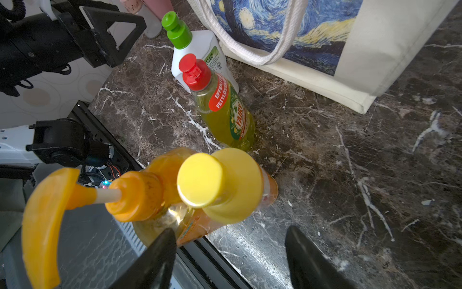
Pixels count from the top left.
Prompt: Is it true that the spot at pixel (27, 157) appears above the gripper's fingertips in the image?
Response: Yes.

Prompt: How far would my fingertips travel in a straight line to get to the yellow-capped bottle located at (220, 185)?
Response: Straight-line range from the fingertips to the yellow-capped bottle located at (220, 185): 1.3 in.

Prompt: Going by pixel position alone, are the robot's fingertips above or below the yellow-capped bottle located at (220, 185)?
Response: In the image, the robot's fingertips are below the yellow-capped bottle located at (220, 185).

